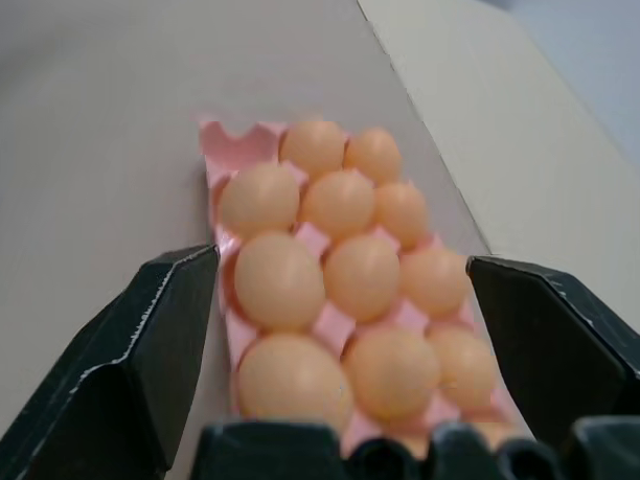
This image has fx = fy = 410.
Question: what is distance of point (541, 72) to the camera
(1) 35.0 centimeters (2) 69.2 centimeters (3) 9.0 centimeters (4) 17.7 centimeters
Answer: (2) 69.2 centimeters

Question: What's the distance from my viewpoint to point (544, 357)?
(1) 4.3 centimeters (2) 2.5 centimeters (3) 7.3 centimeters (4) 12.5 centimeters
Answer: (3) 7.3 centimeters

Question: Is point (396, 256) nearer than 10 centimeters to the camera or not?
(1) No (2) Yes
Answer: (1) No

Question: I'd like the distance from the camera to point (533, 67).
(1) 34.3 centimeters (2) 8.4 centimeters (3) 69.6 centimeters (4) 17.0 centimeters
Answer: (3) 69.6 centimeters

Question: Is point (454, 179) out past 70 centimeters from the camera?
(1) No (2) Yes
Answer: (1) No

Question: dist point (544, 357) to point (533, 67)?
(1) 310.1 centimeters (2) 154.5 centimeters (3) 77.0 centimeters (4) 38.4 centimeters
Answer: (3) 77.0 centimeters

